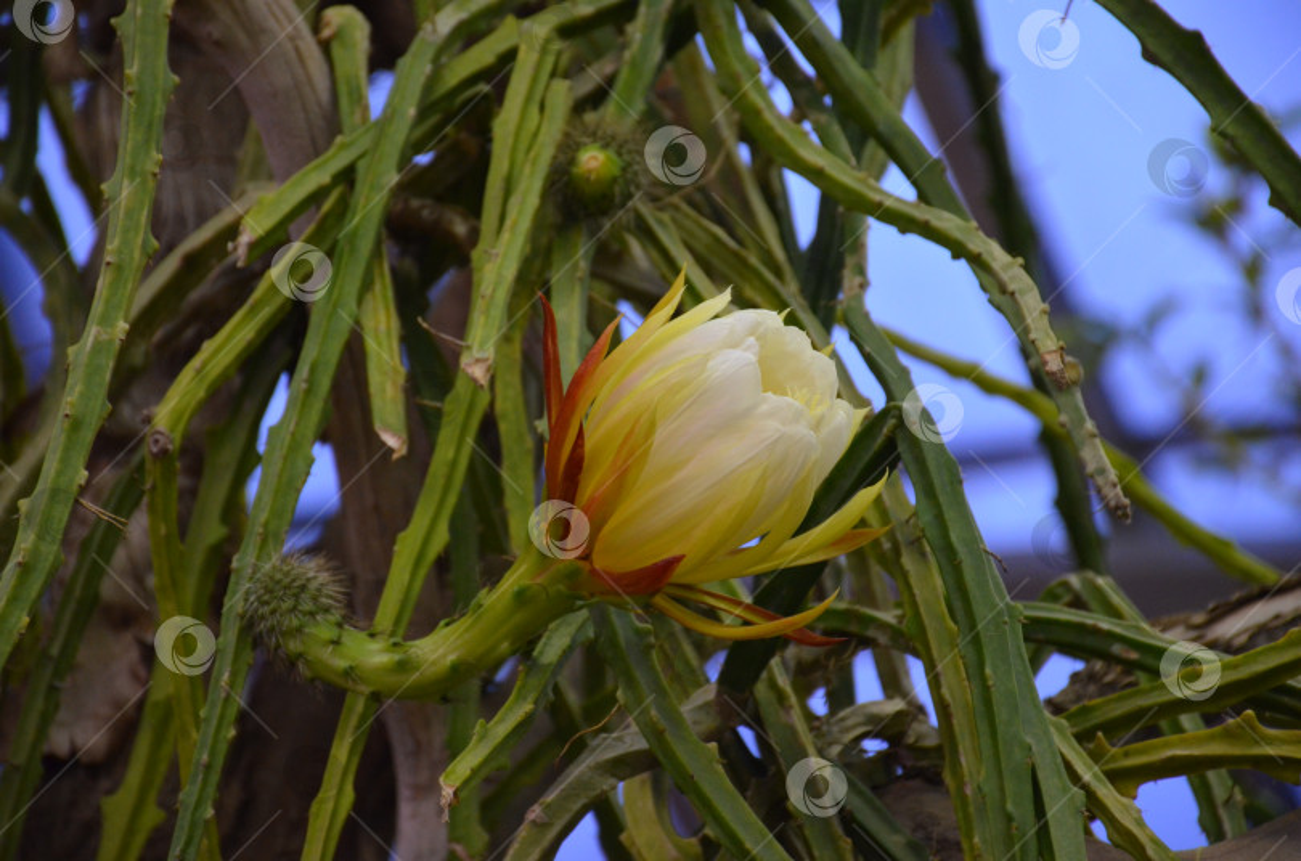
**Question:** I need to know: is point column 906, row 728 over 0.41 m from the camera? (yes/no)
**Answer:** Yes

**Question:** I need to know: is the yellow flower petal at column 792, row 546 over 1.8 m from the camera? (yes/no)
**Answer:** No

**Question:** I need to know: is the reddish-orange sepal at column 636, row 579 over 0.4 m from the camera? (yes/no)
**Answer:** Yes

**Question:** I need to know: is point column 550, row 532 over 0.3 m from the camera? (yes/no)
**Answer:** Yes

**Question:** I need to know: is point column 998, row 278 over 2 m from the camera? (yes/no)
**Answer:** No

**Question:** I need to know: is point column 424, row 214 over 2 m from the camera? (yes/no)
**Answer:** No

